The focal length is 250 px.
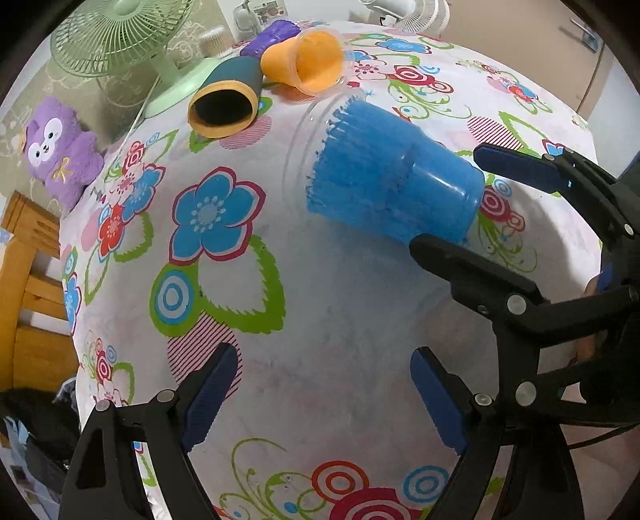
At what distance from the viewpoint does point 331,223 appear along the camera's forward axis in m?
0.148

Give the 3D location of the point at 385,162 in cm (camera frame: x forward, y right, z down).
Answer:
(9.3, 2.7, -4.9)

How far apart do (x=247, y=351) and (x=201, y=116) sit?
0.224 m

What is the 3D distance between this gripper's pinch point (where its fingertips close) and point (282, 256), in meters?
0.056

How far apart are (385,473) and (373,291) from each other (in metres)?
0.103

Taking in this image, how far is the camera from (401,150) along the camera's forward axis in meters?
0.091

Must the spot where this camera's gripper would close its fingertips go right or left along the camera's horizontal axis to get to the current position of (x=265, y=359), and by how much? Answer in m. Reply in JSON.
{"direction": "left", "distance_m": 0.031}

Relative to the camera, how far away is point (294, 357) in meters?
0.127

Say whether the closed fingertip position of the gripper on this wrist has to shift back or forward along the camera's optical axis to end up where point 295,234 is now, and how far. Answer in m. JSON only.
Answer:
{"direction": "forward", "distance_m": 0.019}

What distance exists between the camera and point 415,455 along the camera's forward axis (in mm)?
99

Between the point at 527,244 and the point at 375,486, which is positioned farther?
the point at 527,244

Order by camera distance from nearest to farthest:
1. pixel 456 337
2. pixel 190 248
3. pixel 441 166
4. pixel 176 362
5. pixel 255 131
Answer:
pixel 441 166
pixel 456 337
pixel 176 362
pixel 190 248
pixel 255 131

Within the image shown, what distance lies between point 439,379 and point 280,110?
0.248 m

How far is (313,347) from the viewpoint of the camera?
12.7 centimetres

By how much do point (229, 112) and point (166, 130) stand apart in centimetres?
11.9

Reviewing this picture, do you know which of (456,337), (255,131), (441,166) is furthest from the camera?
(255,131)

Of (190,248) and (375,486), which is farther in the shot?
(190,248)

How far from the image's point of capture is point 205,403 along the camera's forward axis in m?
0.076

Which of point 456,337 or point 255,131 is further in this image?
point 255,131

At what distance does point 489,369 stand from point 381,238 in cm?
9.9

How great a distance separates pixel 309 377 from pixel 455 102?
0.885ft

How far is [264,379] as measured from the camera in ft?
0.411

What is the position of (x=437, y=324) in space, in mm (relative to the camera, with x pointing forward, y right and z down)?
(119, 61, 24)

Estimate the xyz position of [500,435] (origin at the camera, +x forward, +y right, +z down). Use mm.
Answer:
(46, 52, 45)

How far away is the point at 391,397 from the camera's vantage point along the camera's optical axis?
0.112 metres

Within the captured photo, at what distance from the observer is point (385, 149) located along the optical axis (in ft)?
0.300

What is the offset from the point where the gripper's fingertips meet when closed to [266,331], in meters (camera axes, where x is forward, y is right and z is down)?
(0.003, -0.031, -0.005)
